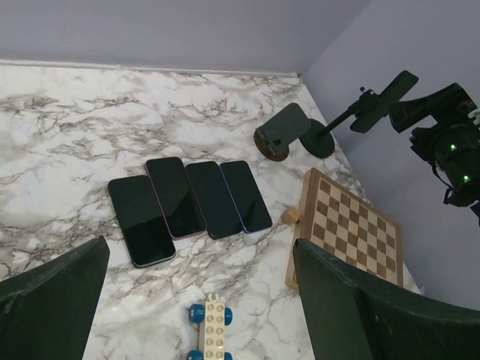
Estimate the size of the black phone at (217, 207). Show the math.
True size ≈ 14.5 cm
Edge pixels: (201, 162), (227, 235)
Size in pixels = √((227 - 201)² + (235 - 162)²) = 77 px
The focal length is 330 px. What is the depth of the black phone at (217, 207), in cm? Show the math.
Distance = focal length × true size / size in pixels = 330 × 14.5 / 77 = 62.1 cm
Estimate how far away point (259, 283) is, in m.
0.574
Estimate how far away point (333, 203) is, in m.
0.721
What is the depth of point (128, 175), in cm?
54.2
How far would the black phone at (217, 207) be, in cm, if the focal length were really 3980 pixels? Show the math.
Distance = focal length × true size / size in pixels = 3980 × 14.5 / 77 = 749.5 cm
